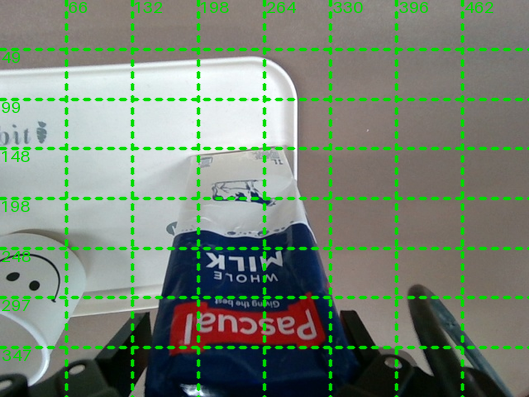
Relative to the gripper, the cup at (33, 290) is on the left.
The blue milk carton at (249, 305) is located 3.8 centimetres from the end effector's fingertips.
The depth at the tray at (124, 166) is 25.9 centimetres.
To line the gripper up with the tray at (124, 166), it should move 10.4 centimetres left and 7.6 centimetres up.
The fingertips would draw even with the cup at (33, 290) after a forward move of 6.7 centimetres.
